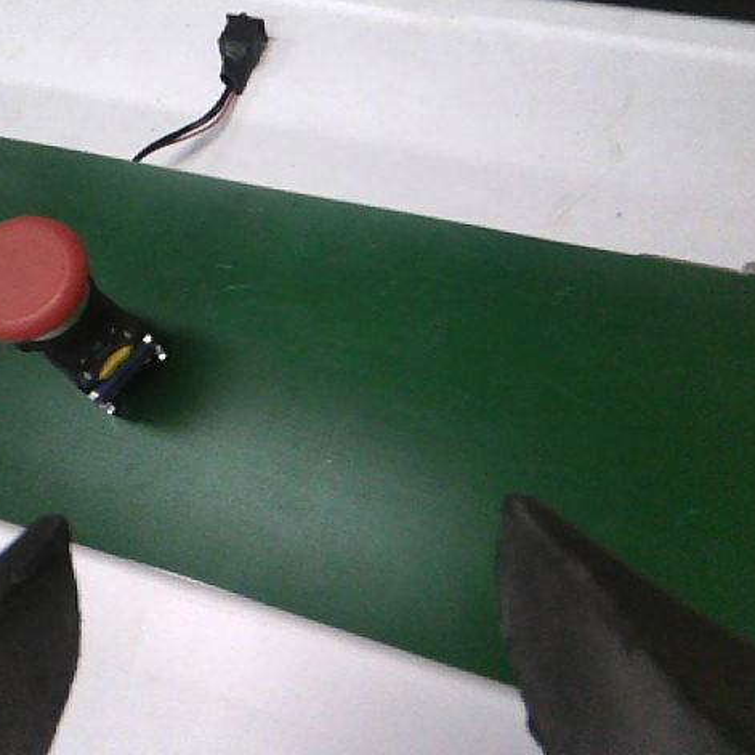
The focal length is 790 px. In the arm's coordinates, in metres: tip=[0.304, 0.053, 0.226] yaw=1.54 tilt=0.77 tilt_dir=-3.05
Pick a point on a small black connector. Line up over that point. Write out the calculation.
Small black connector: at (244, 37)
Where the gripper would land: (354, 633)
Gap right in the picture ≈ -0.042 m
Gap up in the picture ≈ 0.291 m
Picture right, in the arm's axes = (cos(yaw), sin(yaw)) = (cos(1.54), sin(1.54)) = (0.031, 1.000)
Picture up, in the arm's axes = (-sin(yaw), cos(yaw)) = (-1.000, 0.031)
Move = gap right × picture right + gap up × picture up = -0.042 × (0.031, 1.000) + 0.291 × (-1.000, 0.031) = (-0.292, -0.033) m
Target = tip + move = (0.304, 0.053) + (-0.292, -0.033) = (0.012, 0.020) m
Distance to move = √((-0.292)² + (-0.033)²) = 0.294 m
Lined up before moving (within 0.02 m)? 0.294 ≥ 0.02, so no
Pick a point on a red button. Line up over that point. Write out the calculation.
Red button: at (23, 274)
Where the gripper would land: (354, 633)
Gap right in the picture ≈ -0.080 m
Gap up in the picture ≈ 0.090 m
Picture right, in the arm's axes = (cos(yaw), sin(yaw)) = (cos(1.54), sin(1.54)) = (0.031, 1.000)
Picture up, in the arm's axes = (-sin(yaw), cos(yaw)) = (-1.000, 0.031)
Move = gap right × picture right + gap up × picture up = -0.080 × (0.031, 1.000) + 0.090 × (-1.000, 0.031) = (-0.092, -0.077) m
Target = tip + move = (0.304, 0.053) + (-0.092, -0.077) = (0.212, -0.024) m
Distance to move = √((-0.092)² + (-0.077)²) = 0.120 m
Lined up before moving (within 0.02 m)? 0.120 ≥ 0.02, so no
